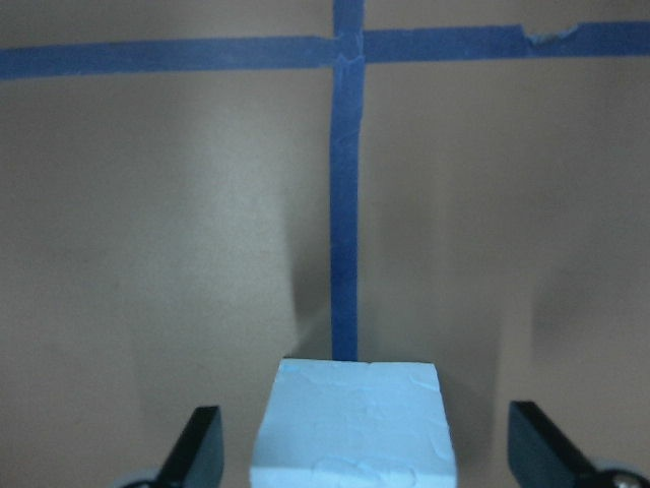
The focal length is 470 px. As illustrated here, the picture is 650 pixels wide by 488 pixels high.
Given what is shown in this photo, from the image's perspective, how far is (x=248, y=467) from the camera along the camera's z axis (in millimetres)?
209

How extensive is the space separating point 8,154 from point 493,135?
17.6cm

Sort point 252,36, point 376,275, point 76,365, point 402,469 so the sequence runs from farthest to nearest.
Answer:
point 76,365
point 376,275
point 252,36
point 402,469

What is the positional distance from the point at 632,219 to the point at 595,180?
0.02 m

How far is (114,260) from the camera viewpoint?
0.608ft

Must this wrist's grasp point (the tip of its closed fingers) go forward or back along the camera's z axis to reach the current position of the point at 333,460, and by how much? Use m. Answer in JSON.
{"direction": "back", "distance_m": 0.021}

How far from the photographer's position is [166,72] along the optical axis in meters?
0.16

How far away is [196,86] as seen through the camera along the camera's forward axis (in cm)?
16.2

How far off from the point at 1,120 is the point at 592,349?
236mm

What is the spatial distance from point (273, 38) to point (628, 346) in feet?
0.55

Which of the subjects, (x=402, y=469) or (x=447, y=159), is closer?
(x=402, y=469)

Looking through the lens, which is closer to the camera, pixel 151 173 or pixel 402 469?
pixel 402 469

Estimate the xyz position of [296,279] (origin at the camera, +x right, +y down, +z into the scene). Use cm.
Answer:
(-1.2, 1.3, 18.0)

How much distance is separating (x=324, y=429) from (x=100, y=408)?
0.11 meters

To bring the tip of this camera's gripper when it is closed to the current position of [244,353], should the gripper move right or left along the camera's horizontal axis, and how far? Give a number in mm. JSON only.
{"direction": "left", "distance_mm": 45}

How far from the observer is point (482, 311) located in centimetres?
17.7

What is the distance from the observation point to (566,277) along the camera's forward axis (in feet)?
0.56

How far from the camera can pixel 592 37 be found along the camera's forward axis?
0.479 ft

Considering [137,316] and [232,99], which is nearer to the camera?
[232,99]

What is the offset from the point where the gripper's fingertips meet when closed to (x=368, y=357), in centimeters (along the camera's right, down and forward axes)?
(0.5, -1.3, 2.7)

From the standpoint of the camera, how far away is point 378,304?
180mm

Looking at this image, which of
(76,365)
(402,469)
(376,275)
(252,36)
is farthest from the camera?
(76,365)

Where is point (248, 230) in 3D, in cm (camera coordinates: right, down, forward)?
(-2.9, -0.5, 17.6)

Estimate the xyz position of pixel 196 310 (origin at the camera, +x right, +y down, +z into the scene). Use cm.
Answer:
(-5.2, 2.7, 18.8)

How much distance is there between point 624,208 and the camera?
0.528 ft

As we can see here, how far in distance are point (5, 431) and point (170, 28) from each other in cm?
19.5

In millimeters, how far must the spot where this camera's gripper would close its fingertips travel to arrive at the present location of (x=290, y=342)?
43
